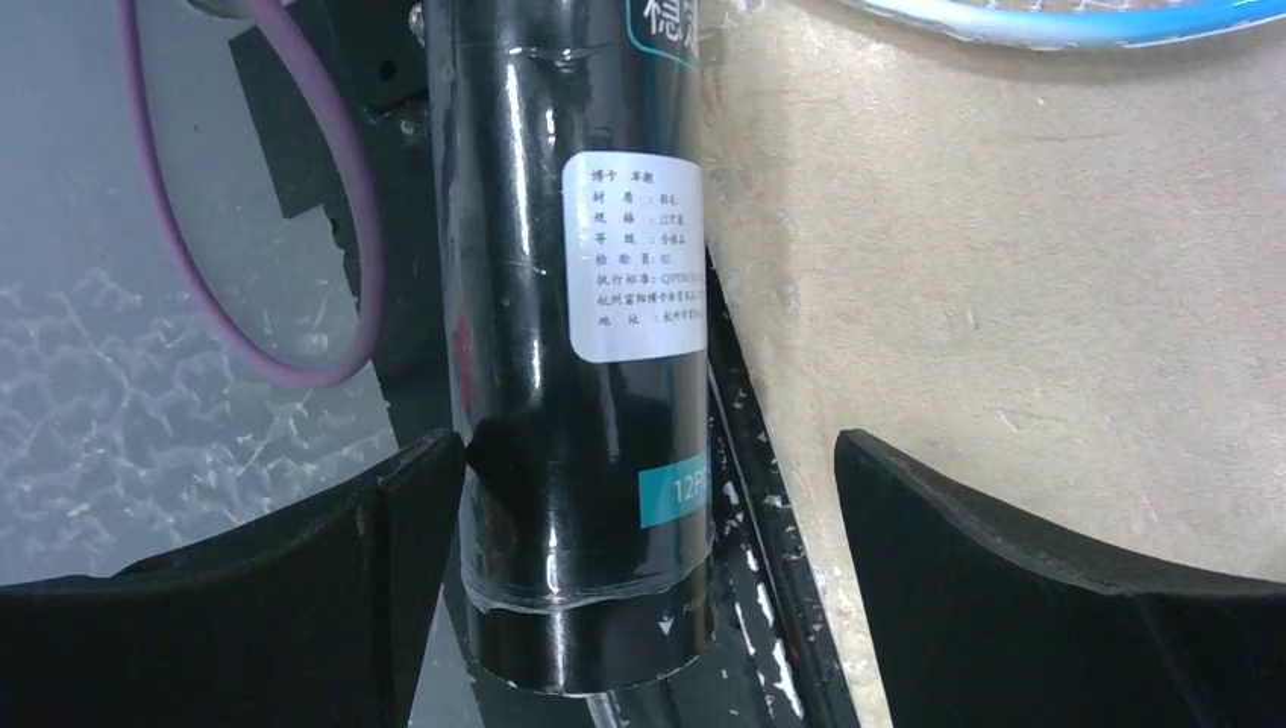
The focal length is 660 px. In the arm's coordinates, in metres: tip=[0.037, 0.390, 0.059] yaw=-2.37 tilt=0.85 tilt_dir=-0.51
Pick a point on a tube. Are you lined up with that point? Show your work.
Tube: at (564, 99)
Going straight down, the gripper lands at: (648, 441)
Gap right in the picture ≈ -0.011 m
Gap up in the picture ≈ 0.071 m
Picture right, in the arm's axes = (cos(yaw), sin(yaw)) = (cos(-2.37), sin(-2.37)) = (-0.717, -0.697)
Picture up, in the arm's axes = (-sin(yaw), cos(yaw)) = (0.697, -0.717)
Move = gap right × picture right + gap up × picture up = -0.011 × (-0.717, -0.697) + 0.071 × (0.697, -0.717) = (0.057, -0.043) m
Goal = tip + move = (0.037, 0.390) + (0.057, -0.043) = (0.094, 0.347) m
Distance to move = √(0.057² + (-0.043)²) = 0.071 m
Lined up (within 0.02 m)? 0.071 ≥ 0.02, so no
